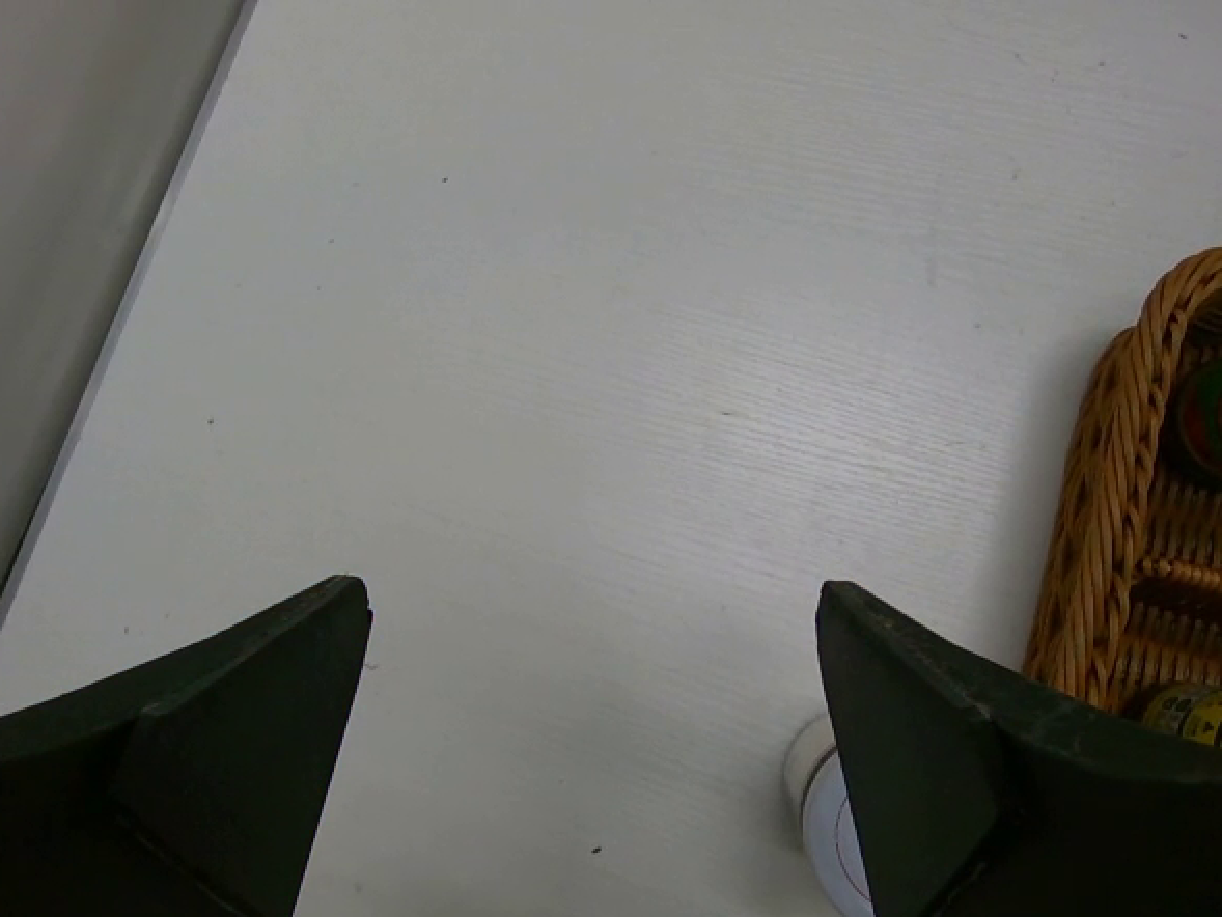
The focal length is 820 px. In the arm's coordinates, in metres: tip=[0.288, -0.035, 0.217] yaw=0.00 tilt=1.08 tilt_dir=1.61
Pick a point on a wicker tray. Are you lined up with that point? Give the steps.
Wicker tray: at (1169, 581)
Going straight down, the gripper lands at: (645, 635)
Offset right in the picture ~ 0.186 m
Offset up in the picture ~ 0.016 m
Picture right, in the arm's axes = (cos(yaw), sin(yaw)) = (cos(0.00), sin(0.00)) = (1.000, 0.000)
Picture up, in the arm's axes = (-sin(yaw), cos(yaw)) = (0.000, 1.000)
Move = offset right * picture right + offset up * picture up = 0.186 * (1.000, 0.000) + 0.016 * (0.000, 1.000) = (0.186, 0.016) m
New position = tip + move = (0.288, -0.035) + (0.186, 0.016) = (0.474, -0.019) m
Distance to move = sqrt(0.186**2 + 0.016**2) = 0.187 m
Lined up (within 0.02 m)? 0.187 >= 0.02, so no
